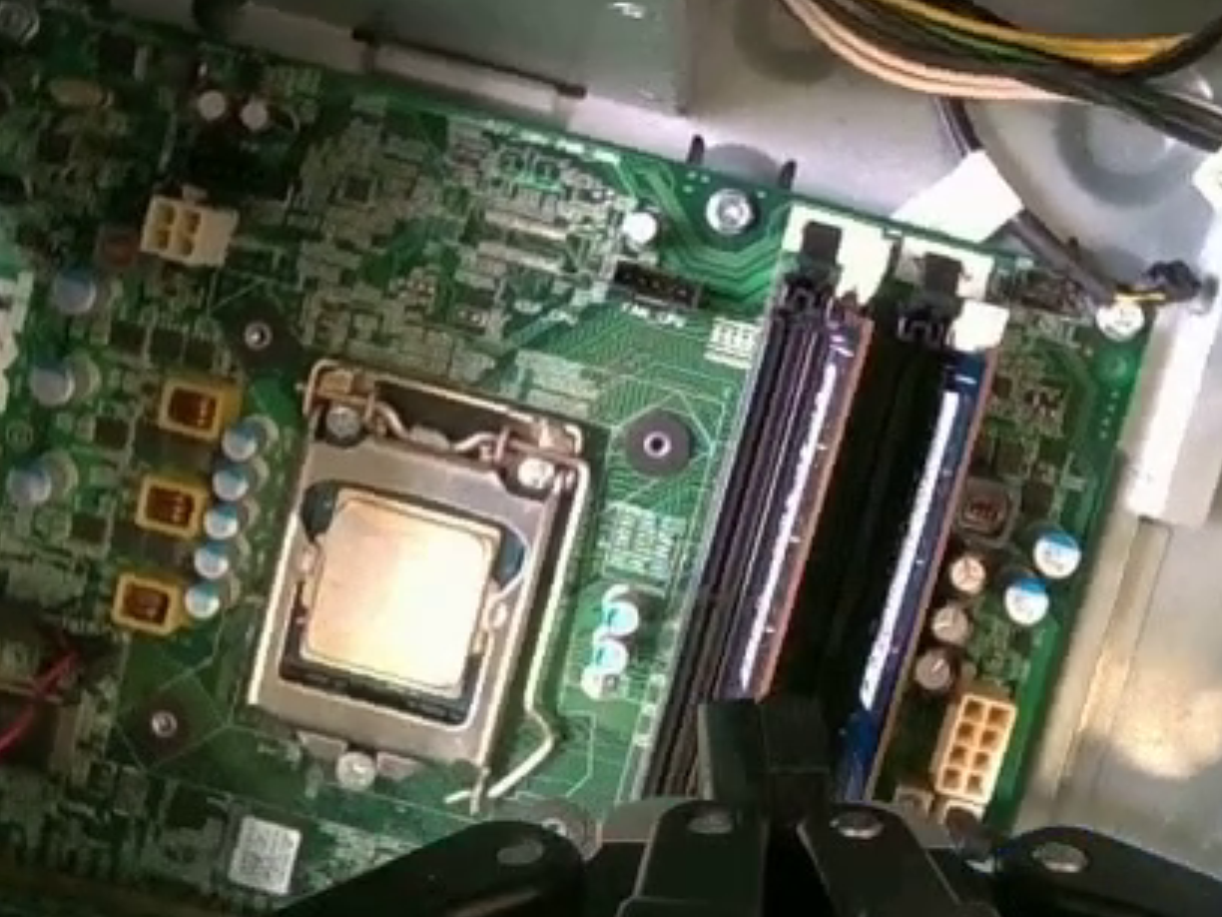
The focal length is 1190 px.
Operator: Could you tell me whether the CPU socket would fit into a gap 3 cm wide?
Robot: No
